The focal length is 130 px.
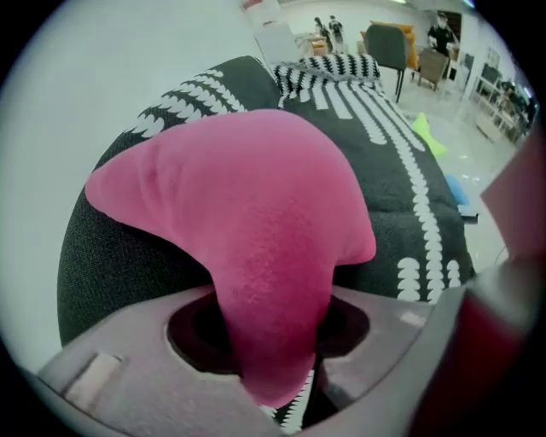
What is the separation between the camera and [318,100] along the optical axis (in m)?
0.418

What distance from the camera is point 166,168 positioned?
8.3 centimetres

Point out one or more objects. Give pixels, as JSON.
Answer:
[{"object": "pink star pillow", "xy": [257, 221]}]

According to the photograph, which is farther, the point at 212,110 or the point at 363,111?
the point at 363,111

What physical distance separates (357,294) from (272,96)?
698 mm

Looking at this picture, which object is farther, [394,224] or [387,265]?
[394,224]

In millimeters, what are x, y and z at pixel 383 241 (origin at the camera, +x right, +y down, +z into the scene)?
(190, 42, 185)

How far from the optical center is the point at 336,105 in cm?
37.2

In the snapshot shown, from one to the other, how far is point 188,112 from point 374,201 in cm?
37.7

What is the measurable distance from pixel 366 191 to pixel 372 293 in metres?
0.189

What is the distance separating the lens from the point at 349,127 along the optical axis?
307 millimetres

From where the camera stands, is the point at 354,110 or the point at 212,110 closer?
the point at 212,110

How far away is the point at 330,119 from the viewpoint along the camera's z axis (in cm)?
34.4

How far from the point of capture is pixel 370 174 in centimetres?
23.9

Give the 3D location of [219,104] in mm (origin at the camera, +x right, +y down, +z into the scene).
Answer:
(-116, -240, 212)

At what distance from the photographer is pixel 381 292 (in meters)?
0.154

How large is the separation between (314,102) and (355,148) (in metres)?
0.331

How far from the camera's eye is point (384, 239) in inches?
7.32
